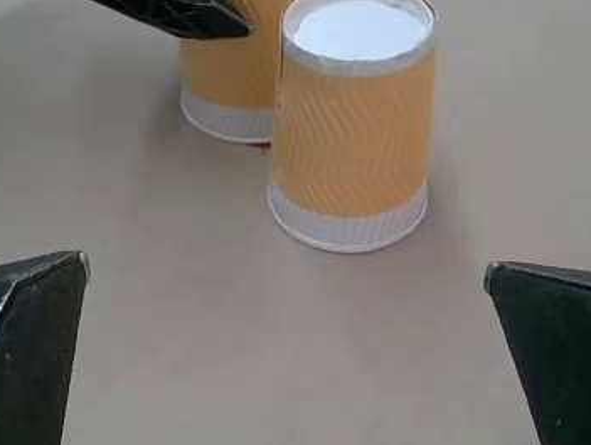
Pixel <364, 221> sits 25.9 cm from the camera.
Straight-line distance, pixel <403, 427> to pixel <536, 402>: 13.8 cm.
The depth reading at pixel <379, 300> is 25.8 cm.
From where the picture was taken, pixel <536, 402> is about 9.4 cm away.
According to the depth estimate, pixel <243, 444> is 22.1 cm from the camera.
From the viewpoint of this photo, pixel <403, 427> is 22.5 cm away.
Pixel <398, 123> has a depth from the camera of 23.3 cm.
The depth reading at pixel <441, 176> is 29.9 cm.
